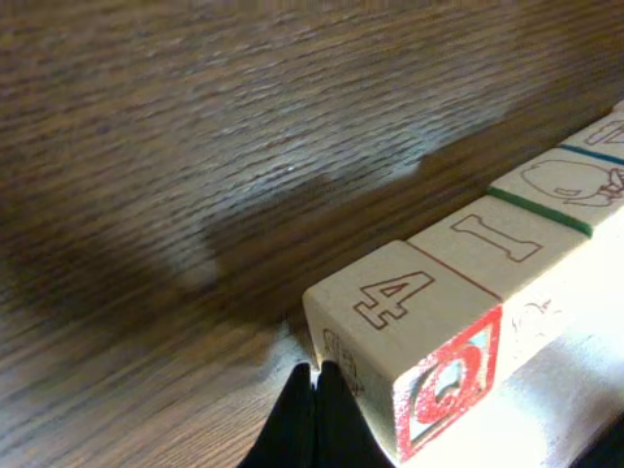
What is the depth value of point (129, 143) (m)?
0.06
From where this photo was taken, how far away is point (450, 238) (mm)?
100
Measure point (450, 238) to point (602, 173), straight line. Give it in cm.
5
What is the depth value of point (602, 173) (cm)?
11
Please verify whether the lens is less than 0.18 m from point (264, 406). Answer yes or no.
yes
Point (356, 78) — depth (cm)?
8
